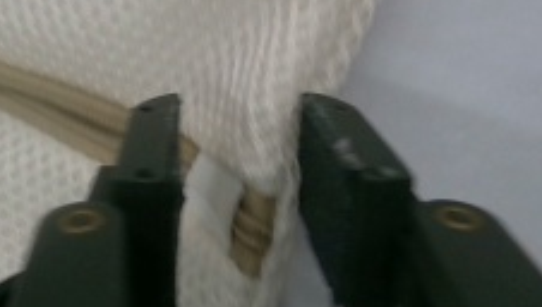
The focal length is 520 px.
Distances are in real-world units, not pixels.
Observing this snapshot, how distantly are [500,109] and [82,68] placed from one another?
10.5 cm

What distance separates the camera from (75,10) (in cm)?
13.2

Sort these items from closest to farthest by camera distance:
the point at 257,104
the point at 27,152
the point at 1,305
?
1. the point at 1,305
2. the point at 257,104
3. the point at 27,152

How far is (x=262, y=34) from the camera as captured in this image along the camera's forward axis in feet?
0.370

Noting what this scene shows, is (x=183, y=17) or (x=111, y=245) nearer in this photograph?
(x=111, y=245)

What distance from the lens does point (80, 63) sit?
5.44 inches

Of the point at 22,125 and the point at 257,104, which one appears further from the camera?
the point at 22,125

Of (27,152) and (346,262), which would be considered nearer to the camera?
(346,262)

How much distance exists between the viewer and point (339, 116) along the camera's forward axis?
0.299 feet

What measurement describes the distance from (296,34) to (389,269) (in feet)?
0.175

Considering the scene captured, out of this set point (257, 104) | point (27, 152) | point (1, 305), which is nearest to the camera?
point (1, 305)

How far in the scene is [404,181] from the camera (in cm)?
7.5

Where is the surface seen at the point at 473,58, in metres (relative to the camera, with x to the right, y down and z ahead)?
(0.046, -0.022, 0.126)

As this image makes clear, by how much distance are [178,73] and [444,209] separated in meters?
0.076

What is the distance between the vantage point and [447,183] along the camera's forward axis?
0.398ft

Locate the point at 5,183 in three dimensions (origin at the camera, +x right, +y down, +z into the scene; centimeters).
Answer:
(-7.2, 0.8, 13.6)

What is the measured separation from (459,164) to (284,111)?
0.044m

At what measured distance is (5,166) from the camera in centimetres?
13.9

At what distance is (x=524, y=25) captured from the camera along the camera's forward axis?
0.126m

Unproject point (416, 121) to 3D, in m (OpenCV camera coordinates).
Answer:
(0.033, -0.008, 0.125)

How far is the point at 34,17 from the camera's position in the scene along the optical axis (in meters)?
0.137

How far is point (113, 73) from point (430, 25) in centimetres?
8.1

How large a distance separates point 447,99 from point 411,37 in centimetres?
1.8
